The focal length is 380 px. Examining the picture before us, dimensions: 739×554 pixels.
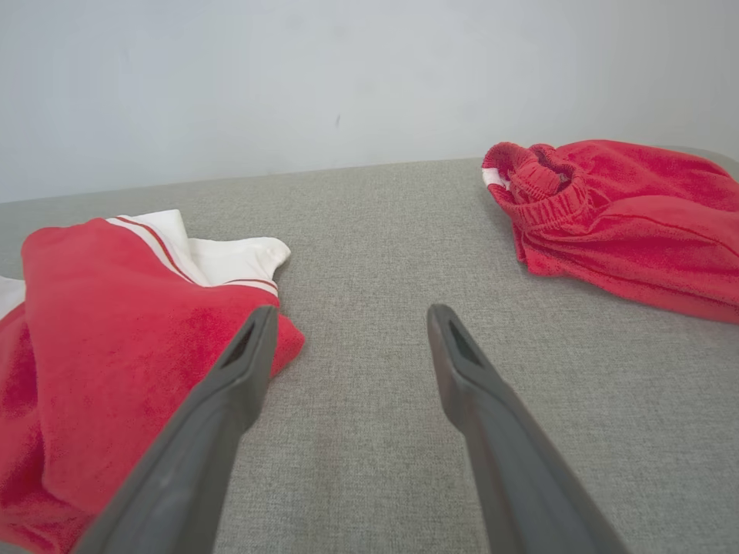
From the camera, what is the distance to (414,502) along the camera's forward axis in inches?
6.29

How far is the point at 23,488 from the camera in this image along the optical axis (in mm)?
134

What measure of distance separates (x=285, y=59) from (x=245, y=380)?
499 millimetres

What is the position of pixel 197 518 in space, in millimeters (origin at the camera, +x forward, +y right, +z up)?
(60, -28, -39)

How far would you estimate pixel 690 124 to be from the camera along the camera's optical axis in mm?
495

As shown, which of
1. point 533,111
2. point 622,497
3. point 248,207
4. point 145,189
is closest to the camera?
point 622,497

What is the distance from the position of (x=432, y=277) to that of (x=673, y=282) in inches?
5.15

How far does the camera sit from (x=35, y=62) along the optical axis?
19.06 inches

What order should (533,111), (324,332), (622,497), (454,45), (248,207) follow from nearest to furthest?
1. (622,497)
2. (324,332)
3. (248,207)
4. (454,45)
5. (533,111)

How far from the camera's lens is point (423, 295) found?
0.777 feet

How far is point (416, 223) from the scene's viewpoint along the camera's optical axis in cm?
29.4

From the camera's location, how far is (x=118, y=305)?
0.174m

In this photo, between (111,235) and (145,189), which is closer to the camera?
(111,235)

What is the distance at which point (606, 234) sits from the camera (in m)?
0.208

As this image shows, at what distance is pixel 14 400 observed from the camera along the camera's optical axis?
0.487 ft

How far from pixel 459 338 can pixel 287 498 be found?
125mm

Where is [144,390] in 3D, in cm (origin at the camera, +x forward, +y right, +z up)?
(15.6, -9.5, -4.8)

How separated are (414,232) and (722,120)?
0.515 metres

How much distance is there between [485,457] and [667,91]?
60.4 centimetres

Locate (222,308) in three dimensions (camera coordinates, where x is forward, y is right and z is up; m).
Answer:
(0.190, -0.075, -0.016)

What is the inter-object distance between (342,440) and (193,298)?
0.336 ft

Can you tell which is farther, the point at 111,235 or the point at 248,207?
the point at 248,207

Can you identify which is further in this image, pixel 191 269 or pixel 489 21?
pixel 489 21
